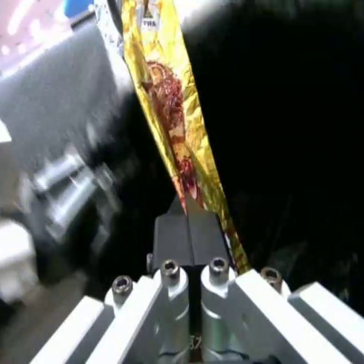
Determine whether the spot at [55, 85] is positioned at a distance of less than 0.61 m from the camera.
Answer:
Yes
Depth of the spot at [24, 274] from the viewer (meters)?
Answer:
Approximately 0.166 m
What's the camera depth reading for the spot at [17, 203] (meters)?
Answer:
Approximately 0.168 m
distance from camera to the spot at [74, 79] (meters)?
Answer:
Approximately 0.461 m
